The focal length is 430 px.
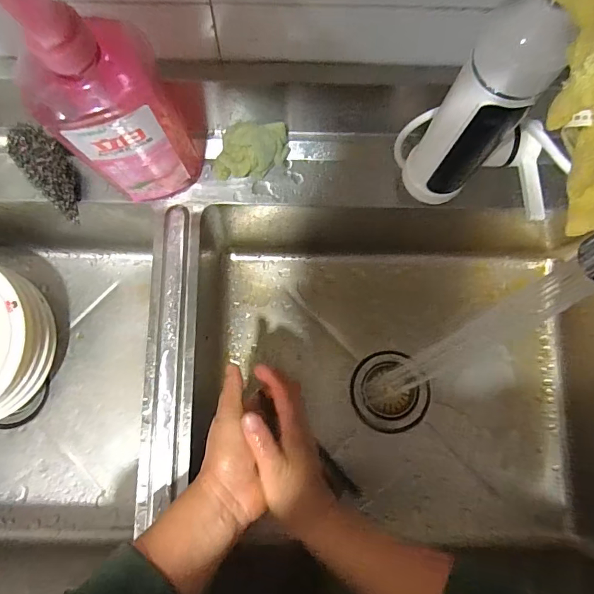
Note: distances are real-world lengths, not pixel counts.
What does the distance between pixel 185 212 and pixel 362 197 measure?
8.24 inches

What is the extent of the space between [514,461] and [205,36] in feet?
2.149

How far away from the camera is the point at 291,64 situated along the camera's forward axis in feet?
1.489

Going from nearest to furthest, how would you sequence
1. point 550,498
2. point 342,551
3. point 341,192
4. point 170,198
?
point 342,551
point 170,198
point 341,192
point 550,498

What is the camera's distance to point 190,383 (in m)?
0.439

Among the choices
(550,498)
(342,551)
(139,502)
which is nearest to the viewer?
(342,551)

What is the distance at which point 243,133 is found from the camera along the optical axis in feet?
1.426

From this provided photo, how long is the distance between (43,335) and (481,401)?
0.611 m

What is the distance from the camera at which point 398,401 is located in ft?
2.051

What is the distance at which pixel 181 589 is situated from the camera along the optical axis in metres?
0.319

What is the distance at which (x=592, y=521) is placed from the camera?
0.565m

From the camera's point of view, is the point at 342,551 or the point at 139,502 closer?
the point at 342,551

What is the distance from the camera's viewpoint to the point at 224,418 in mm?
385

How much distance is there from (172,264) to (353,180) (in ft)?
0.760

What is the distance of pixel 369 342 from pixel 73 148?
1.476 feet

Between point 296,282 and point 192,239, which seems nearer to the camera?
point 192,239

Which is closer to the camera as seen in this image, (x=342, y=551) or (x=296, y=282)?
(x=342, y=551)

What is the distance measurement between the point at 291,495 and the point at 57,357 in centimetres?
42.1

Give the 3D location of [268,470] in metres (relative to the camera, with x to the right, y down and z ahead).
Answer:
(-0.025, 0.154, 0.374)

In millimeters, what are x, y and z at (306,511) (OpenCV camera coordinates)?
(9, 193, 379)

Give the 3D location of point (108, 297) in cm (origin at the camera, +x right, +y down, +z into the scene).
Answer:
(-28.0, 0.1, 62.9)

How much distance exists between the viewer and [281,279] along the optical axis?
2.107 feet

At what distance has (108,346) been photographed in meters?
0.618
